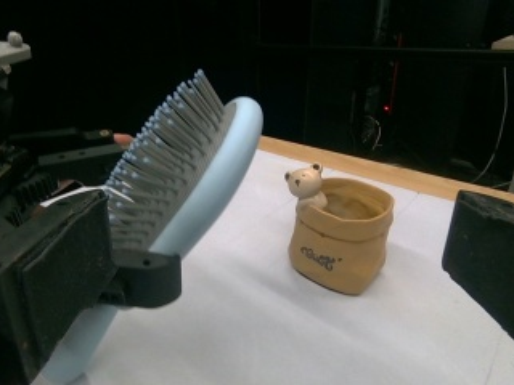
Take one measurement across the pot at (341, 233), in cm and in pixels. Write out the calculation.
Real span: about 9.6 cm
Opposite edges: (311, 280), (349, 180)
Span in pixels = sqrt((349 - 311)^2 + (280 - 180)^2) = 107 px
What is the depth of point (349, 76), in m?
1.553
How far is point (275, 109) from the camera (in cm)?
156.8
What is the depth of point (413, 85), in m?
1.740
